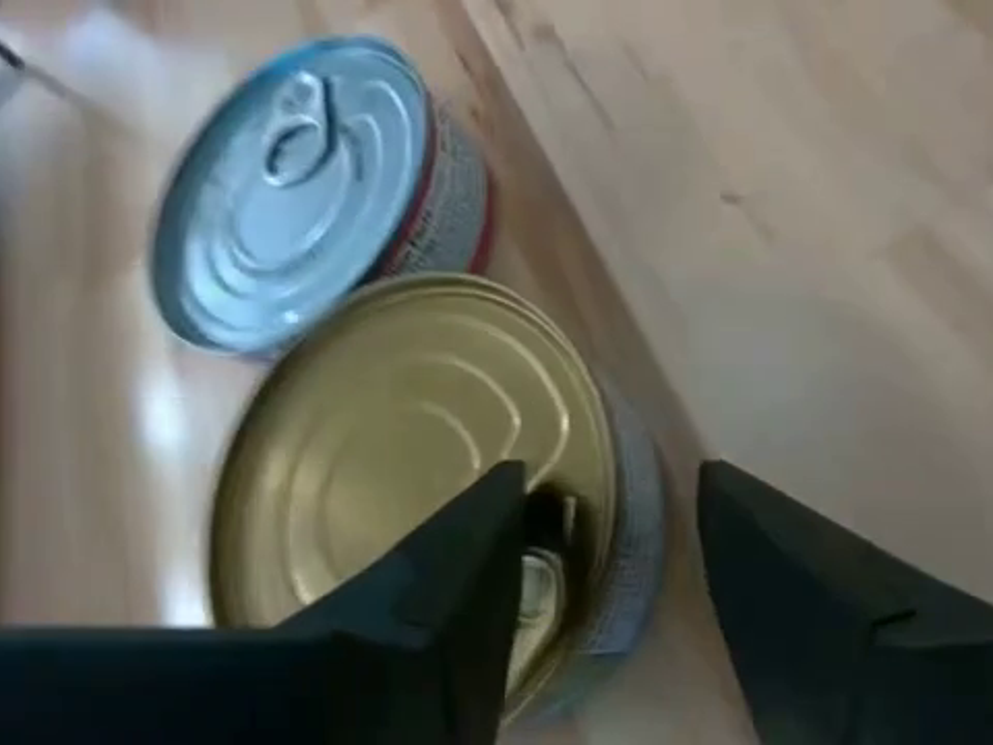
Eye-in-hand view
**Question:** Left of the end effector or right of it, where's the gold-lidded tin seen at (433, 385)?
[A] left [B] right
**Answer:** [A]

**Question:** How far away along the pointing direction is the silver-lidded can seen at (327, 197) from the gripper fingertips?
[A] 1.8 cm [B] 6.2 cm [C] 4.1 cm [D] 2.7 cm
**Answer:** [B]

**Question:** is the silver-lidded can seen at (327, 197) left of the jaws
[A] Yes [B] No
**Answer:** [A]

**Question:** In the tool frame, what's the up-or-down component of the offset to the gold-lidded tin seen at (433, 385) from the tool axis?
**Answer:** 1.3 cm up

